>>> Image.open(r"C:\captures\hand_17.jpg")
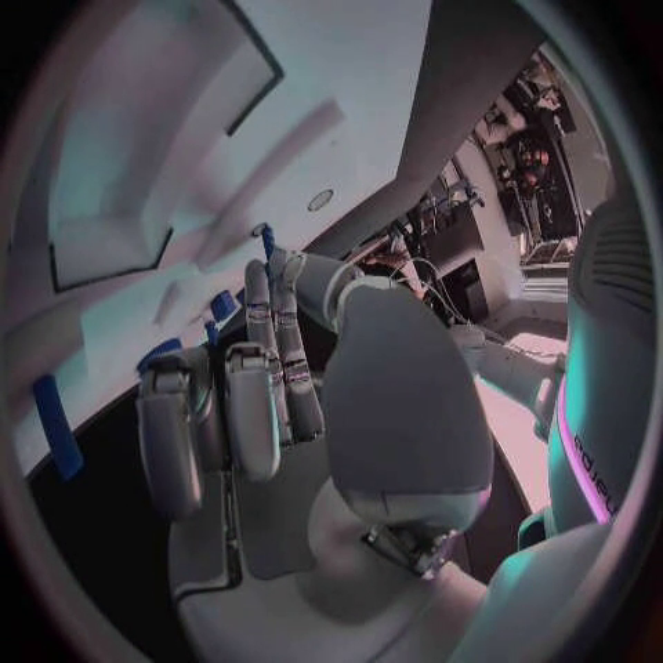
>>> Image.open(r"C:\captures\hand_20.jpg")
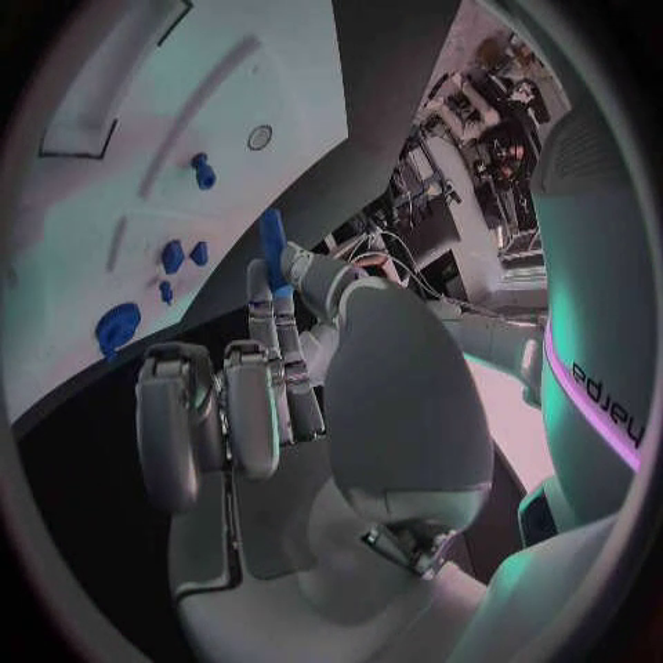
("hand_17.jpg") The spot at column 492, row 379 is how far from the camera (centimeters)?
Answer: 34.4 centimetres
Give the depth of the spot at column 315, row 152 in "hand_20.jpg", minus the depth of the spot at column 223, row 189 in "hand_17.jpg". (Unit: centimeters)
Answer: 12.0 centimetres
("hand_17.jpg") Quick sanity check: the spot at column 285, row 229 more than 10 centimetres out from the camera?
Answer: yep
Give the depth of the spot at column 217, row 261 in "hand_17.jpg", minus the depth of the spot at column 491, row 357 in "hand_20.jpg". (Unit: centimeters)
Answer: -20.0 centimetres
